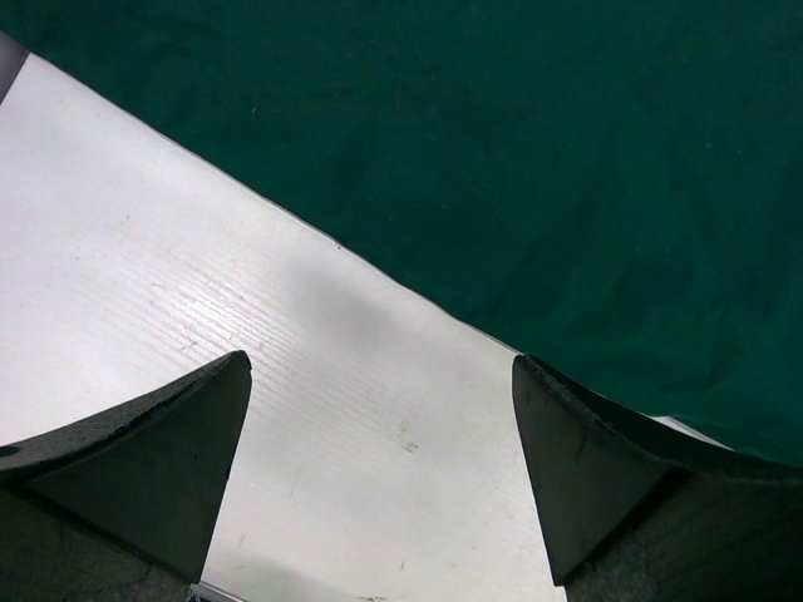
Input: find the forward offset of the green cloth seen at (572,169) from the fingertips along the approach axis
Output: The green cloth seen at (572,169) is 156 millimetres ahead.
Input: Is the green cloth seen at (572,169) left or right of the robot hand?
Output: I'm going with right.
